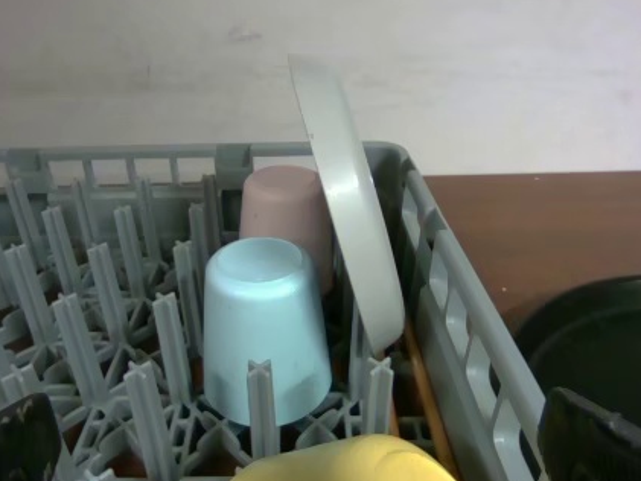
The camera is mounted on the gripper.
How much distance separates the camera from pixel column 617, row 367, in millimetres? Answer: Roughly 341 millimetres from the viewpoint.
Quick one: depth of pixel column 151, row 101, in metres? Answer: Somewhere near 0.577 metres.
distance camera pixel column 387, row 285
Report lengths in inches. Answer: 9.2 inches or so.
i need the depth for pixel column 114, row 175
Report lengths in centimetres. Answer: 49.6 centimetres.
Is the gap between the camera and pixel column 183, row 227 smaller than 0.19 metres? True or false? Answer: false
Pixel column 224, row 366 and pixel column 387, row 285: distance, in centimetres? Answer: I'd say 9.5 centimetres.
